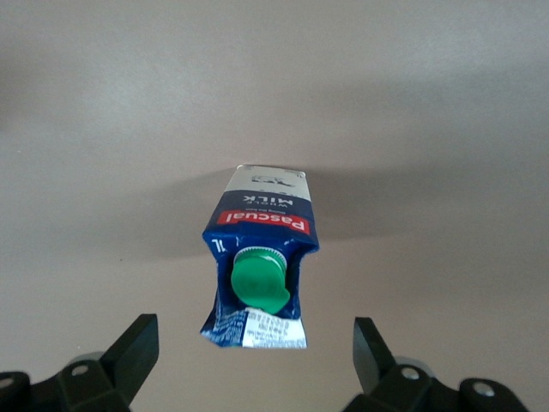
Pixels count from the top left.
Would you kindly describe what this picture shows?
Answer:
A blue and white Pascual milk carton with a green cap lies on a plain greyish surface, with two black gripper fingers at the bottom of the view.
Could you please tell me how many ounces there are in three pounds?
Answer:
48 ounces.
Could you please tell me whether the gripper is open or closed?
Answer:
The gripper is open.
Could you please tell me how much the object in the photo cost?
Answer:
Sorry, I can't tell from a photo.
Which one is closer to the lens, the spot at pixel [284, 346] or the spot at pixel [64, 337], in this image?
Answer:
The spot at pixel [284, 346].
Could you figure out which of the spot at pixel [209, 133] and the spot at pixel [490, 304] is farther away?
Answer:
The spot at pixel [490, 304].
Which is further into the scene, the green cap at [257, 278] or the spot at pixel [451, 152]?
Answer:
The spot at pixel [451, 152].
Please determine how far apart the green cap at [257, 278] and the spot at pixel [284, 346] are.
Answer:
Roughly 1.8in.
